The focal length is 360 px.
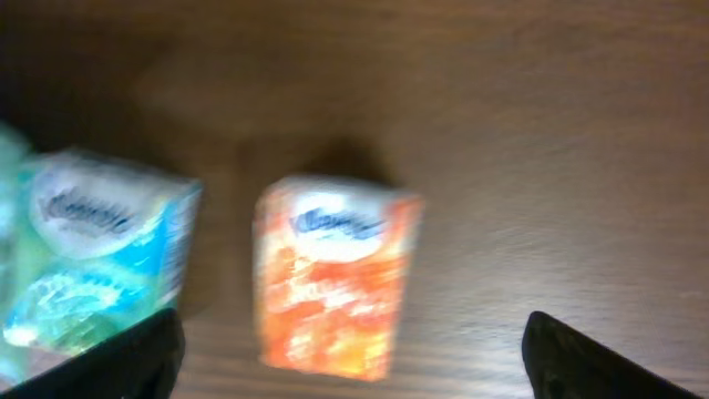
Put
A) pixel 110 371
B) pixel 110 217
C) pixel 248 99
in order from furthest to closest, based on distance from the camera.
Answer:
pixel 248 99
pixel 110 217
pixel 110 371

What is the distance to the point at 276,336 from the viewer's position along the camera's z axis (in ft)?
0.45

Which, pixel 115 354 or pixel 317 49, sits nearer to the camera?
pixel 115 354

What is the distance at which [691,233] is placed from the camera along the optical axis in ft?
0.52

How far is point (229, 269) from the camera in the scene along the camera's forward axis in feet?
0.53

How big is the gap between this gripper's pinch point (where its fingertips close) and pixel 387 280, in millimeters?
35

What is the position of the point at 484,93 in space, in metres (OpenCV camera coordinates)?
(0.054, -0.042, 0.144)

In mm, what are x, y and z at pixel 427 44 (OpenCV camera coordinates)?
(29, -60, 140)

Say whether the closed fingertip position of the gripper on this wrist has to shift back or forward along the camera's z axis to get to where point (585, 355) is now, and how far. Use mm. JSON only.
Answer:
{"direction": "back", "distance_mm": 24}

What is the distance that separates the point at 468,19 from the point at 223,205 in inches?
4.88

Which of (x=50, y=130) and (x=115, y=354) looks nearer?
(x=115, y=354)

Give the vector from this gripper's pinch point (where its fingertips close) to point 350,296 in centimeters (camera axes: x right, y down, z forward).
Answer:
(0.0, 0.0, 3.4)

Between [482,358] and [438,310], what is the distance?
0.113ft

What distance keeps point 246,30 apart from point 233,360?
0.15 meters

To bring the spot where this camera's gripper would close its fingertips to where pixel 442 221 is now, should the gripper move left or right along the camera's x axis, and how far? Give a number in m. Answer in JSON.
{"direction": "right", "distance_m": 0.040}

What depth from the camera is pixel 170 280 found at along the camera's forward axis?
0.14 meters

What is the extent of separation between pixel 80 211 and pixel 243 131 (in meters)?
0.06

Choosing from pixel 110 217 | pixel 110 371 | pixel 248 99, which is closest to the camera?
pixel 110 371

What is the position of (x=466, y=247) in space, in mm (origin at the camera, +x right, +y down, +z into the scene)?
(51, 22, 159)

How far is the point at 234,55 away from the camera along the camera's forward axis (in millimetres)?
140

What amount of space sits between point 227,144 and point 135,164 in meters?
0.04

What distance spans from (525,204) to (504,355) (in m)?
0.07

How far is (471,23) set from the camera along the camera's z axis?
0.14 m

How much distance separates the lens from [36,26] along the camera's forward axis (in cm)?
13.6

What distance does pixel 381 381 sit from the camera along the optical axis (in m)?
0.17

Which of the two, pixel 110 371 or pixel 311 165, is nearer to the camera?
pixel 110 371

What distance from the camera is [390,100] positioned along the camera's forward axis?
14.4 cm
